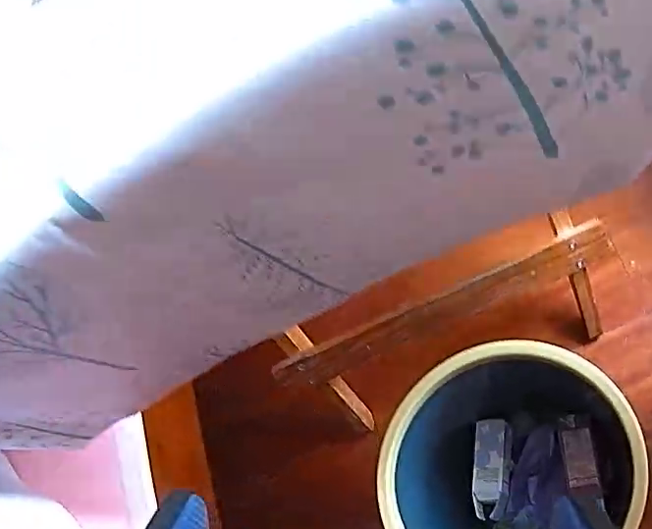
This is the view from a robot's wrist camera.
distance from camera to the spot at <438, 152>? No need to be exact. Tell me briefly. It's 21 cm away.
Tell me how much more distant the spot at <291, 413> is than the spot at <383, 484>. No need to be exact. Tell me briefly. Looks like 35 cm.
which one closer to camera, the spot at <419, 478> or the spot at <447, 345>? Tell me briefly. Should be the spot at <419, 478>.
